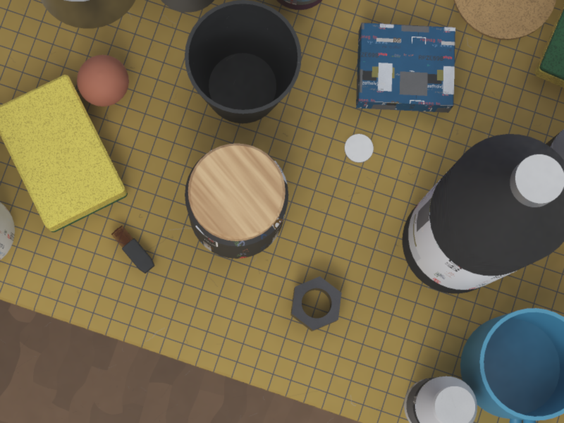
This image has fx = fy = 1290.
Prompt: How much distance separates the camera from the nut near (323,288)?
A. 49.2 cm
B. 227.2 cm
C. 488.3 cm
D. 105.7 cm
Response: D

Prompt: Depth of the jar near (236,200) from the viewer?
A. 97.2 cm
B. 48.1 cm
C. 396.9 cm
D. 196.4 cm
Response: A

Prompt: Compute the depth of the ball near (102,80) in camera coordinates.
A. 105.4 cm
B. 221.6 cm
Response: A

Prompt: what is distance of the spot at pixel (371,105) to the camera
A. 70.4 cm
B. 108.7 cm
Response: B

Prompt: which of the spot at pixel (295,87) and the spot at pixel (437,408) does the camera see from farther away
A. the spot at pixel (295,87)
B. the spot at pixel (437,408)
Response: A

